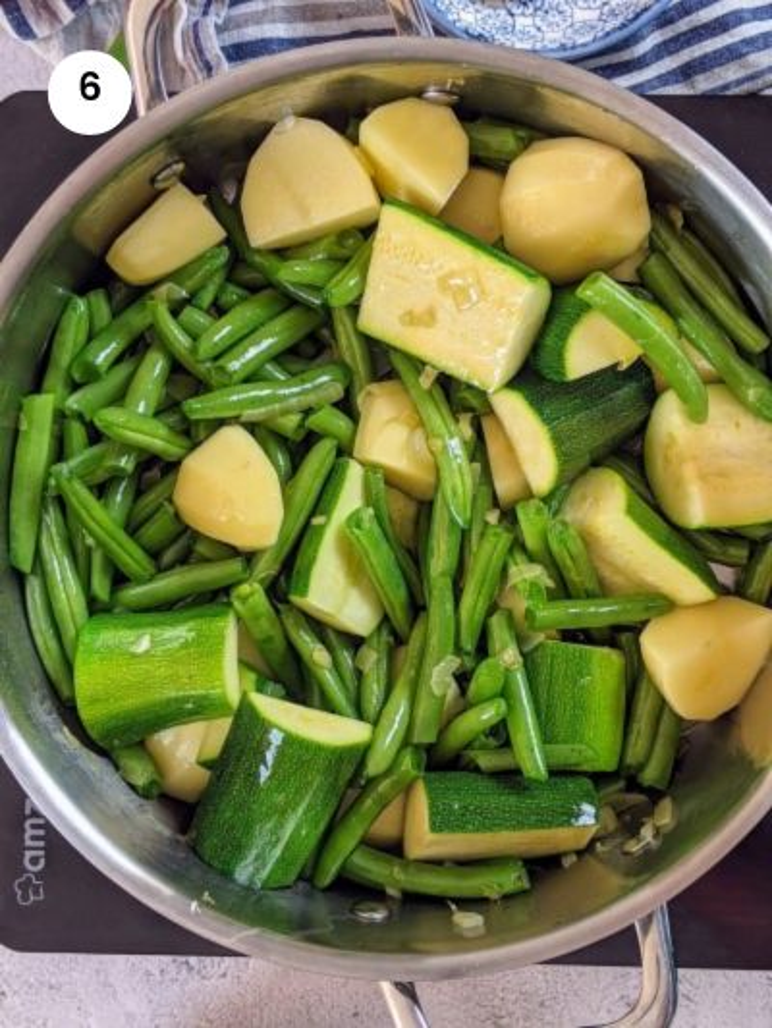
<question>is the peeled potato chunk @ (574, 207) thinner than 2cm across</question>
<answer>No</answer>
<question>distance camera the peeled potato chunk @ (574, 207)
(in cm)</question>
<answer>The peeled potato chunk @ (574, 207) sits about 65.4cm away.</answer>
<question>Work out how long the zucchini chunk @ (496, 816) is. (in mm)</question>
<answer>That's around 65mm.</answer>
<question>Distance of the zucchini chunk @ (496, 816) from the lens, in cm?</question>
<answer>Its depth is about 66.8cm.</answer>
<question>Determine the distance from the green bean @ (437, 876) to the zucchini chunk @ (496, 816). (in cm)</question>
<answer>It comes to 3.0cm.</answer>
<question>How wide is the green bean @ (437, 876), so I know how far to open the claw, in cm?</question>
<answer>1.1cm wide.</answer>
